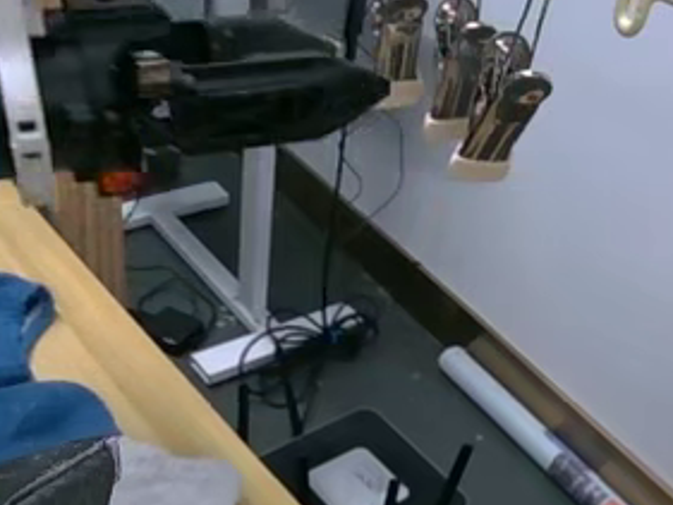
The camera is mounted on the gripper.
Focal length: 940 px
| camera depth of the surface at (540,434) | 1311mm |
| camera depth of the surface at (180,429) | 463mm |
| the surface at (559,451) distance to camera | 1283mm |
| spatial distance the surface at (350,118) to the surface at (180,429) | 202mm |
| distance between the surface at (559,451) and the surface at (540,434) | 40mm |
| depth of the surface at (106,223) | 649mm |
| the surface at (104,113) compared to the surface at (549,379), nearer | The surface at (104,113) |
